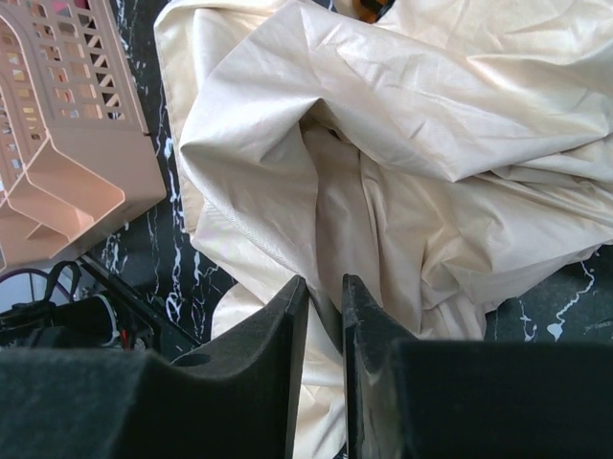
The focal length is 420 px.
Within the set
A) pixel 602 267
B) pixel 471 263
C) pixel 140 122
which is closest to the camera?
pixel 471 263

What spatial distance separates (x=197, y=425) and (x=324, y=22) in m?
0.134

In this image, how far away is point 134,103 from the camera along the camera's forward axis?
431 mm

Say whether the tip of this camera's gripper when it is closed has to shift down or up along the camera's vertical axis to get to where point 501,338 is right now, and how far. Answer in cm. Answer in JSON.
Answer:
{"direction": "down", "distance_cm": 4.1}

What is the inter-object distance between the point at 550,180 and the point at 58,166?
16.72 inches

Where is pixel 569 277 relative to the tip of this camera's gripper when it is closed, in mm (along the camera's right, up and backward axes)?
(124, -5, -44)

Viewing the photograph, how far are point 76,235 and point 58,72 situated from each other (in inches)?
7.03

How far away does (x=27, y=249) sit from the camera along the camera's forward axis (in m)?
0.542

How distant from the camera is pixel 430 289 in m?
0.184

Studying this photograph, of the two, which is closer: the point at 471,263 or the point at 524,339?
the point at 471,263

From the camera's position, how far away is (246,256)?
18.5 cm

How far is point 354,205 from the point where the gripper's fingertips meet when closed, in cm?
4.3

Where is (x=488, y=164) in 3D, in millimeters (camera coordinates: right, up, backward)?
(58, 21, -128)

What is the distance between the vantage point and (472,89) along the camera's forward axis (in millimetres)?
130

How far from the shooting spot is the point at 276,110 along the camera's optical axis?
0.423ft

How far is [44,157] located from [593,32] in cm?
43.0

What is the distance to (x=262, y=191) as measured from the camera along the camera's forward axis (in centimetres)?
14.4

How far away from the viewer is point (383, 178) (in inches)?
7.04

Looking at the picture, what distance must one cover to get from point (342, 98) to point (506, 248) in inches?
3.07

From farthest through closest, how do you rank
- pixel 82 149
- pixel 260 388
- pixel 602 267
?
1. pixel 82 149
2. pixel 602 267
3. pixel 260 388

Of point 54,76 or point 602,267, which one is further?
point 54,76

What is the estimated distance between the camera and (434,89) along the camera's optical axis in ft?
0.443

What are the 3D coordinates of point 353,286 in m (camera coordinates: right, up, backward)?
(0.015, -0.017, -0.127)

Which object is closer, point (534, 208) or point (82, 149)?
point (534, 208)

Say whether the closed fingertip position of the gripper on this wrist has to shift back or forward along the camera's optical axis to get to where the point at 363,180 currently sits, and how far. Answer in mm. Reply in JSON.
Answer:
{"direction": "forward", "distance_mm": 31}

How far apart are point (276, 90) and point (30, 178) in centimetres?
38.1

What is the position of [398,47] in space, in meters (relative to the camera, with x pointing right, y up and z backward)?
(0.031, 0.061, -0.137)
